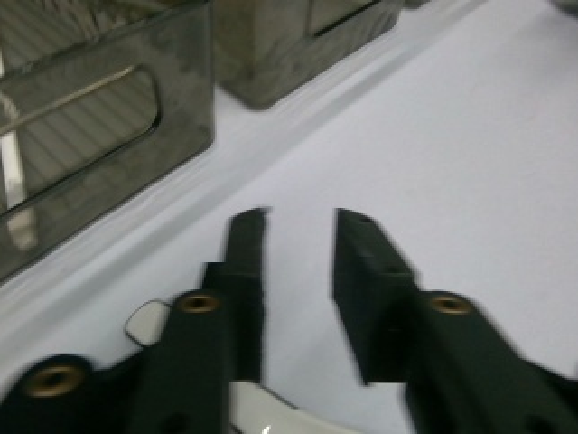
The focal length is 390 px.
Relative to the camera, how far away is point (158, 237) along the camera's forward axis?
17.2 centimetres

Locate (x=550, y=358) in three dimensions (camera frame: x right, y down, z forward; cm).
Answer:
(10.3, 5.6, 16.1)

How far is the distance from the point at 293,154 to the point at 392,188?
0.054 metres

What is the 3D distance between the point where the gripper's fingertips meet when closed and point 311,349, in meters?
0.058

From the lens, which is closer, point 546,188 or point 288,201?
point 288,201

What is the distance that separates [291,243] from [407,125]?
0.108m

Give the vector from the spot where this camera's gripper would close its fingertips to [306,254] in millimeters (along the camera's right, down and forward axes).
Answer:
(5, 9, 62)

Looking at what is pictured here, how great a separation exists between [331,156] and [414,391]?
0.153 metres

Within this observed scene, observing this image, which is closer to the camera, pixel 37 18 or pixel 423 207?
pixel 423 207

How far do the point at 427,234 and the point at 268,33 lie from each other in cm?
12.2

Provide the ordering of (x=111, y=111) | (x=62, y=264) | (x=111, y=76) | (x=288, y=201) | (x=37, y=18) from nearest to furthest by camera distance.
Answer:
(x=111, y=76) → (x=62, y=264) → (x=288, y=201) → (x=111, y=111) → (x=37, y=18)

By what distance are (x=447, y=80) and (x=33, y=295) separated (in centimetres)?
26.3

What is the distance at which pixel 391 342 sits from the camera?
79mm

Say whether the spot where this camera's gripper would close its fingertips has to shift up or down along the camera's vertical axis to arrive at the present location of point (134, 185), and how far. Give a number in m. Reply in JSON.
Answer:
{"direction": "up", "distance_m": 0.022}

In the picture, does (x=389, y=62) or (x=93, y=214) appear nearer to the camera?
(x=93, y=214)

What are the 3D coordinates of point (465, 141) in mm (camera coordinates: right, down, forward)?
(100, -43, 229)

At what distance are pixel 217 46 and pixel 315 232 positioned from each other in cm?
11.5

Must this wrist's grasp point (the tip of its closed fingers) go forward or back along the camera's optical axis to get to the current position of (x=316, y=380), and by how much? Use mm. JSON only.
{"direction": "forward", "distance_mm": 32}

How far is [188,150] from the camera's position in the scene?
0.193m

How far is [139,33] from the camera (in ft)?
0.434

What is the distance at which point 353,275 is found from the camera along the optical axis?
3.49 inches

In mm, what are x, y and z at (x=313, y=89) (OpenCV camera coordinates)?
(15, -78, 242)

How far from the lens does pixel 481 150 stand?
0.226 meters

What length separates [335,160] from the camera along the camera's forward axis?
0.689 feet

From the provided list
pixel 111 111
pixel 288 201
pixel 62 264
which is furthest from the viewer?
pixel 111 111

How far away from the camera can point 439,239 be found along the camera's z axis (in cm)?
18.8

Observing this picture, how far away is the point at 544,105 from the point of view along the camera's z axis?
0.256 m
